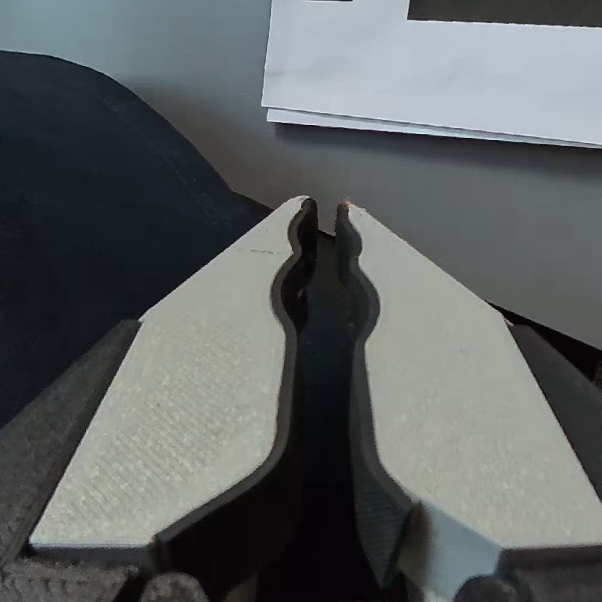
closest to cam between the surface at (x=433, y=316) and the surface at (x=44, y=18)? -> The surface at (x=433, y=316) is closest.
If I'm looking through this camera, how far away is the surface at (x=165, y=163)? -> That's 8.2 inches.
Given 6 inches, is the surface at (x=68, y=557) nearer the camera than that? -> yes
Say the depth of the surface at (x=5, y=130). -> Roughly 6.8 inches.
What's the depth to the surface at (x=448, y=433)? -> The depth is 3.1 inches.
